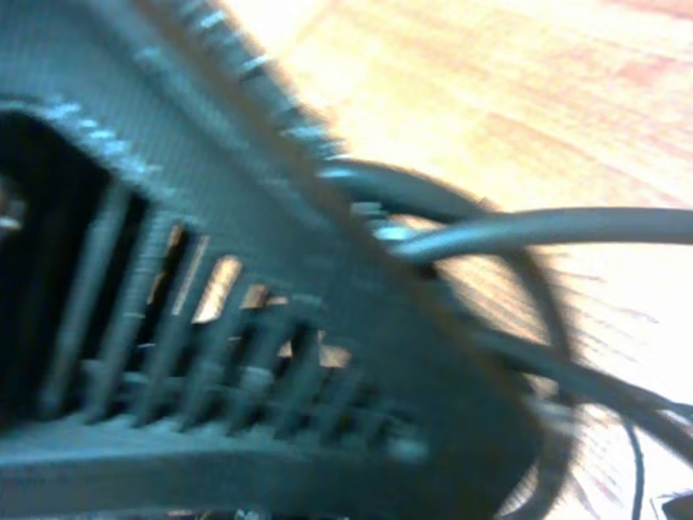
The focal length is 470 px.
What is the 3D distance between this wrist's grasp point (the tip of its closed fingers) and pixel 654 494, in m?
0.321

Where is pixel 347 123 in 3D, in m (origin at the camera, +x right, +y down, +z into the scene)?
(0.001, -0.181, 0.620)

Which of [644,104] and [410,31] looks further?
[410,31]

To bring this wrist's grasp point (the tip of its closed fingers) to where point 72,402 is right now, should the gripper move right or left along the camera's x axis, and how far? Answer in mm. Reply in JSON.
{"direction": "left", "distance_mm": 26}

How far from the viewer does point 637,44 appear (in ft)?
1.550

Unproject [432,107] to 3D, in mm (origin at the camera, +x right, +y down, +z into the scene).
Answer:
(102, -182, 562)

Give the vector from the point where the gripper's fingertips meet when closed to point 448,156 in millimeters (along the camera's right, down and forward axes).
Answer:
(115, -147, 423)

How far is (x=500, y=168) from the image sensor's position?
18.91 inches

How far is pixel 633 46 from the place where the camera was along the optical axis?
1.553ft

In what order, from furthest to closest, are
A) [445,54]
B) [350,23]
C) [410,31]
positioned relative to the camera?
[350,23] > [410,31] > [445,54]

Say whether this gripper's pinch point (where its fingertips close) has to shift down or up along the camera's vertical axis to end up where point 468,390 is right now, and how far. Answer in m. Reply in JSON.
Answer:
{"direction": "up", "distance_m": 0.021}

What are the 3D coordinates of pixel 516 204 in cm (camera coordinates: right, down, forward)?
(16.1, -5.3, 45.3)

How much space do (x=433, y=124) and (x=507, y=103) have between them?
0.269 feet

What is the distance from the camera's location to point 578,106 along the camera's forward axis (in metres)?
0.471

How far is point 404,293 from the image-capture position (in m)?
0.045

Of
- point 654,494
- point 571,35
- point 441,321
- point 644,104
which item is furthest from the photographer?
point 571,35

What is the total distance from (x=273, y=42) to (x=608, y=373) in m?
0.683

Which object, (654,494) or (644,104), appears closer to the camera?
(654,494)

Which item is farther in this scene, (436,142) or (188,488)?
(436,142)

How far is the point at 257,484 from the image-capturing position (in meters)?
0.050

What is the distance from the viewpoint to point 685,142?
407 millimetres

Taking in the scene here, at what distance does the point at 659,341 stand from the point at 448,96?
1.137 feet

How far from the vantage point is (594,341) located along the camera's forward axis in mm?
368

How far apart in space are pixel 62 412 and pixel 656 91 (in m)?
0.531

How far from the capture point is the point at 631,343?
1.171ft

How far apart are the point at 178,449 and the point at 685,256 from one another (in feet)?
1.390

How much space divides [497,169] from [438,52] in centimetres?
21.6
